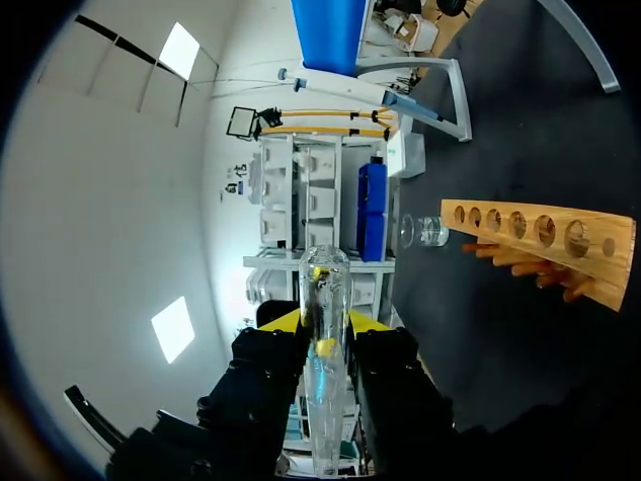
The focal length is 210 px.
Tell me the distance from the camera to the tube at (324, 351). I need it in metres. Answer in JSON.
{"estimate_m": 0.09}
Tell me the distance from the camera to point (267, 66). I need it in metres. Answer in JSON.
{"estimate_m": 2.02}
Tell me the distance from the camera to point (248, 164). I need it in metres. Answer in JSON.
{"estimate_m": 2.29}
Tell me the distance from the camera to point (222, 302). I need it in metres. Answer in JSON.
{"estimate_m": 2.69}
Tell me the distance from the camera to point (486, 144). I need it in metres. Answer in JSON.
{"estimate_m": 0.22}
